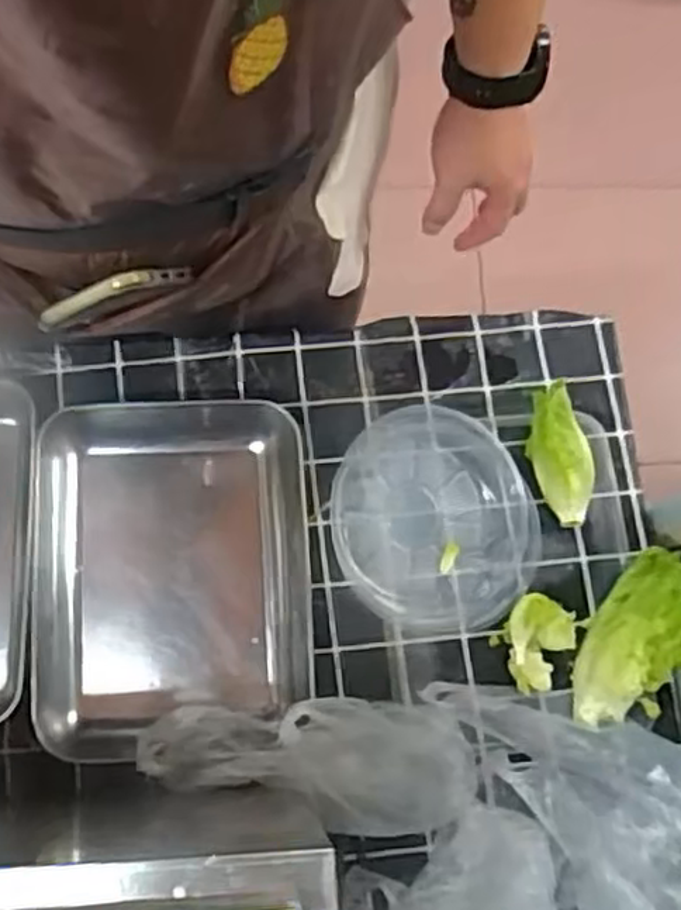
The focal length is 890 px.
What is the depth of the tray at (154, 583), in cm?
65.0
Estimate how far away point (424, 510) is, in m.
0.633
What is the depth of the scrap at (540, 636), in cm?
64.9
